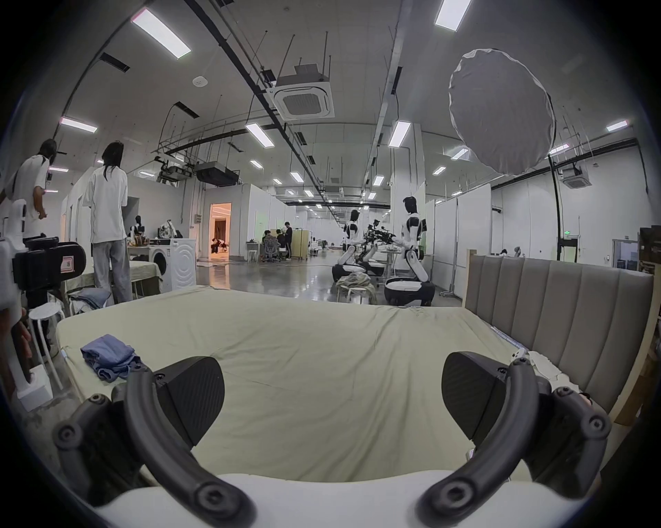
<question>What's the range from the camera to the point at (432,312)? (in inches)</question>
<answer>roughly 39.3 inches</answer>
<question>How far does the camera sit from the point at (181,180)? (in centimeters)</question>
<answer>roughly 602.2 centimeters</answer>
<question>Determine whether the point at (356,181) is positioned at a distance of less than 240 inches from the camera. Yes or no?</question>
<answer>no</answer>
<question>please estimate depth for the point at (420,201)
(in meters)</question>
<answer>roughly 3.682 meters</answer>
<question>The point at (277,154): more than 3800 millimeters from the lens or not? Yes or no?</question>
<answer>yes</answer>
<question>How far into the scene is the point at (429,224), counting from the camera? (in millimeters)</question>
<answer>roughly 4314 millimeters</answer>
